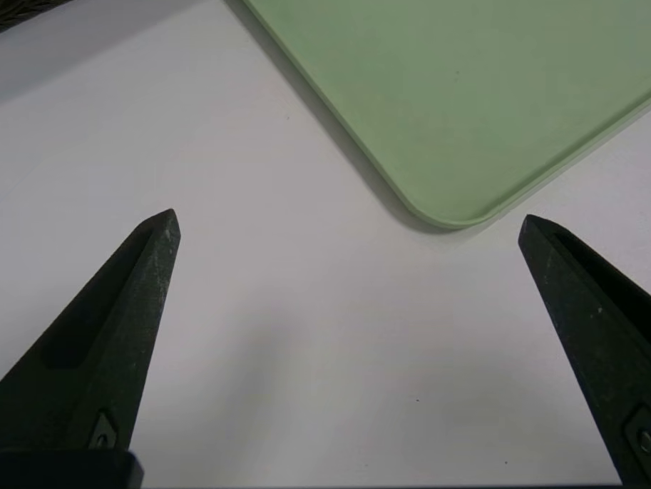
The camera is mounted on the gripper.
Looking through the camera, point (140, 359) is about 0.09 m away.
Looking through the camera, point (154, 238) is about 0.10 m away.
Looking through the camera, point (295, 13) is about 0.30 m away.
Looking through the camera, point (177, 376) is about 0.23 m away.
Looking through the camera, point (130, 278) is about 0.09 m away.
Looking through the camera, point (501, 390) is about 0.24 m away.
